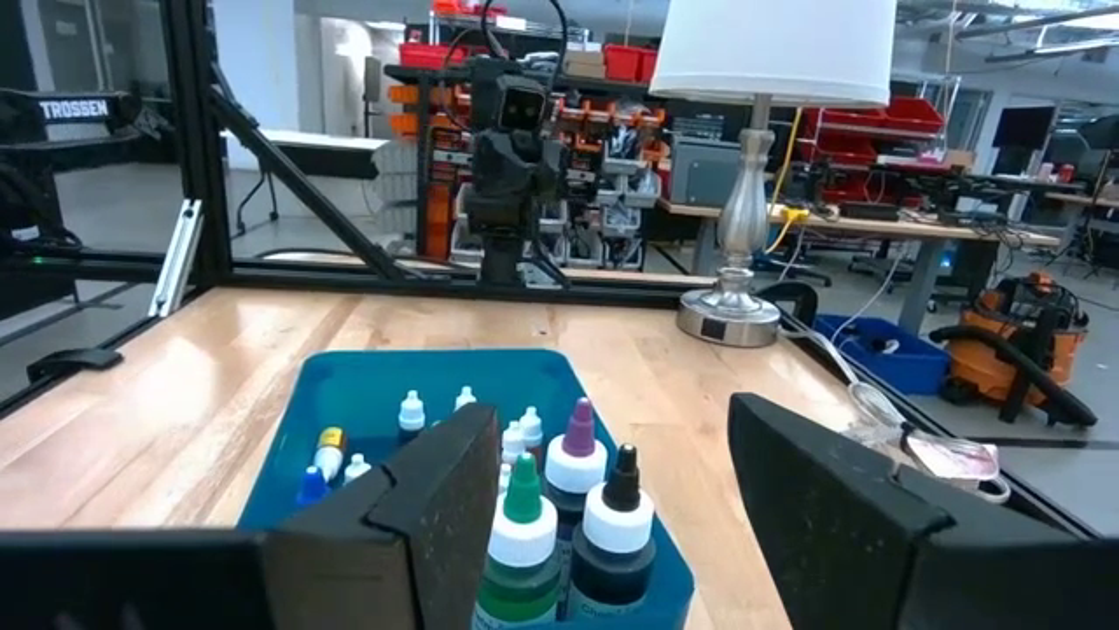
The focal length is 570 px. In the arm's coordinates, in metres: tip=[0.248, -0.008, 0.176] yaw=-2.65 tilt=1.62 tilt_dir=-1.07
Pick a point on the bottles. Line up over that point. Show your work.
Bottles: pixel (577, 471)
Where the gripper would land: below the picture
Gap right in the picture ≈ 0.003 m
Gap up in the picture ≈ 0.115 m
Picture right, in the arm's axes = (cos(yaw), sin(yaw)) = (cos(-2.65), sin(-2.65)) = (-0.882, -0.472)
Picture up, in the arm's axes = (-sin(yaw), cos(yaw)) = (0.472, -0.882)
Move = gap right × picture right + gap up × picture up = 0.003 × (-0.882, -0.472) + 0.115 × (0.472, -0.882) = (0.052, -0.103) m
Target = tip + move = (0.248, -0.008) + (0.052, -0.103) = (0.300, -0.111) m
Length of the move = √(0.052² + (-0.103)²) = 0.115 m
Already lined up (within 0.02 m)? 0.115 ≥ 0.02, so no
